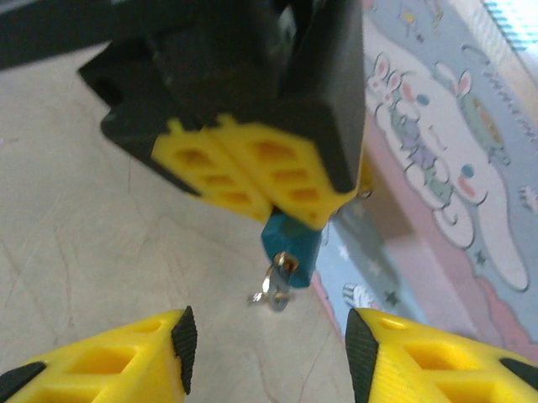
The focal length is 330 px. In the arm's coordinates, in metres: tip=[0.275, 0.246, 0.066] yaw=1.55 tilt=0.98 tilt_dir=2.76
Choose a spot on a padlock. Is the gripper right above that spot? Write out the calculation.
Padlock: at (290, 239)
Going straight down, the gripper lands at: (209, 336)
Gap right in the picture ≈ 0.004 m
Gap up in the picture ≈ 0.025 m
Picture right, in the arm's axes = (cos(yaw), sin(yaw)) = (cos(1.55), sin(1.55)) = (0.021, 1.000)
Picture up, in the arm's axes = (-sin(yaw), cos(yaw)) = (-1.000, 0.021)
Move = gap right × picture right + gap up × picture up = 0.004 × (0.021, 1.000) + 0.025 × (-1.000, 0.021) = (-0.025, 0.005) m
Goal = tip + move = (0.275, 0.246) + (-0.025, 0.005) = (0.250, 0.251) m
Length of the move = √((-0.025)² + 0.005²) = 0.025 m
Lined up (within 0.02 m)? 0.025 ≥ 0.02, so no
